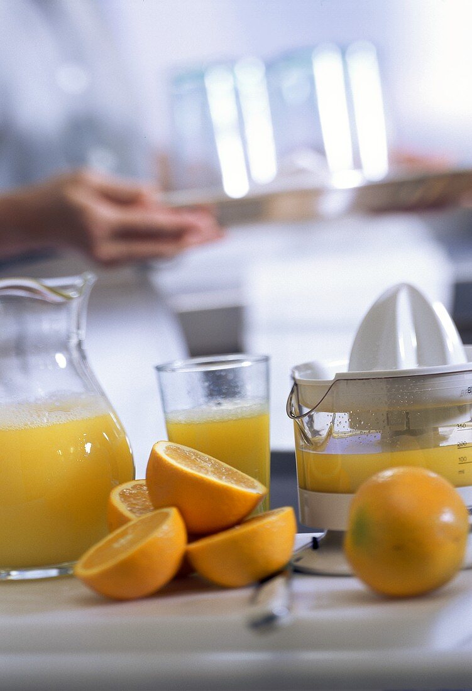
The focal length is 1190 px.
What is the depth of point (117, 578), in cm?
68.2
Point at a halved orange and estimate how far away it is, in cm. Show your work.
Location: (200, 488)
Opposite edges: (147, 464), (251, 510)
Size in pixels = sqrt((251 - 147)**2 + (510 - 464)**2) = 114 px
Physical size ~ 6.9 cm
Depth = focal length * physical size / size in pixels = 1190 * 6.9 / 114 = 72.0 cm
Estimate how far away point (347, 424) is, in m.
0.753
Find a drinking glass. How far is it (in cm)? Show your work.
Location: (220, 409)
Opposite edges: (183, 360), (269, 504)
Size in pixels = sqrt((269 - 183)**2 + (504 - 360)**2) = 168 px
Physical size ~ 12.0 cm
Depth = focal length * physical size / size in pixels = 1190 * 12.0 / 168 = 85.0 cm
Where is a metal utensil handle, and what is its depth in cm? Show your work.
Location: (271, 602)
Opposite edges: (257, 631), (289, 566)
Size in pixels = sqrt((289 - 257)**2 + (631 - 566)**2) = 72 px
Physical size ~ 3.9 cm
Depth = focal length * physical size / size in pixels = 1190 * 3.9 / 72 = 64.5 cm
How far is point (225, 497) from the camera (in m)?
0.719
